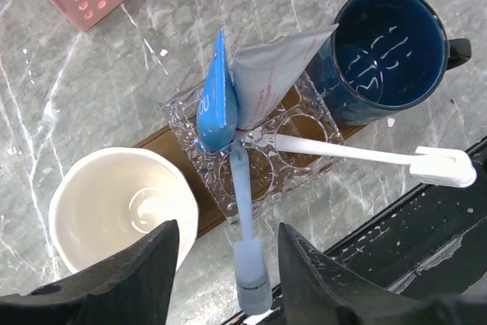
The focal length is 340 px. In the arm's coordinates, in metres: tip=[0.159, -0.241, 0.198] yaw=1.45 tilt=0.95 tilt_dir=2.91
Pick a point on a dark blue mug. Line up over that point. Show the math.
Dark blue mug: at (382, 62)
Going straight down, the gripper lands at: (207, 218)
Error right in the image ~ 0.151 m
Error up in the image ~ 0.141 m
Image right, in the arm's axes = (cos(yaw), sin(yaw)) = (cos(1.45), sin(1.45)) = (0.121, 0.993)
Image up, in the arm's axes = (-sin(yaw), cos(yaw)) = (-0.993, 0.121)
Move = error right * image right + error up * image up = 0.151 * (0.121, 0.993) + 0.141 * (-0.993, 0.121) = (-0.122, 0.167) m
New position = tip + move = (0.159, -0.241) + (-0.122, 0.167) = (0.037, -0.074) m
Length of the move = sqrt((-0.122)**2 + 0.167**2) = 0.207 m
Lined up to begin with (within 0.02 m)? 0.207 >= 0.02, so no
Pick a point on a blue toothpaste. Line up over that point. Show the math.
Blue toothpaste: at (218, 106)
Going straight down, the gripper lands at: (207, 218)
Error right in the image ~ -0.003 m
Error up in the image ~ 0.059 m
Image right, in the arm's axes = (cos(yaw), sin(yaw)) = (cos(1.45), sin(1.45)) = (0.121, 0.993)
Image up, in the arm's axes = (-sin(yaw), cos(yaw)) = (-0.993, 0.121)
Move = error right * image right + error up * image up = -0.003 * (0.121, 0.993) + 0.059 * (-0.993, 0.121) = (-0.059, 0.004) m
New position = tip + move = (0.159, -0.241) + (-0.059, 0.004) = (0.100, -0.237) m
Length of the move = sqrt((-0.059)**2 + 0.004**2) = 0.059 m
Lined up to begin with (within 0.02 m)? 0.059 >= 0.02, so no
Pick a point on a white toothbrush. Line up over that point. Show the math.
White toothbrush: at (441, 167)
Going straight down, the gripper lands at: (207, 218)
Error right in the image ~ 0.113 m
Error up in the image ~ 0.031 m
Image right, in the arm's axes = (cos(yaw), sin(yaw)) = (cos(1.45), sin(1.45)) = (0.121, 0.993)
Image up, in the arm's axes = (-sin(yaw), cos(yaw)) = (-0.993, 0.121)
Move = error right * image right + error up * image up = 0.113 * (0.121, 0.993) + 0.031 * (-0.993, 0.121) = (-0.017, 0.116) m
New position = tip + move = (0.159, -0.241) + (-0.017, 0.116) = (0.142, -0.125) m
Length of the move = sqrt((-0.017)**2 + 0.116**2) = 0.117 m
Lined up to begin with (within 0.02 m)? 0.117 >= 0.02, so no
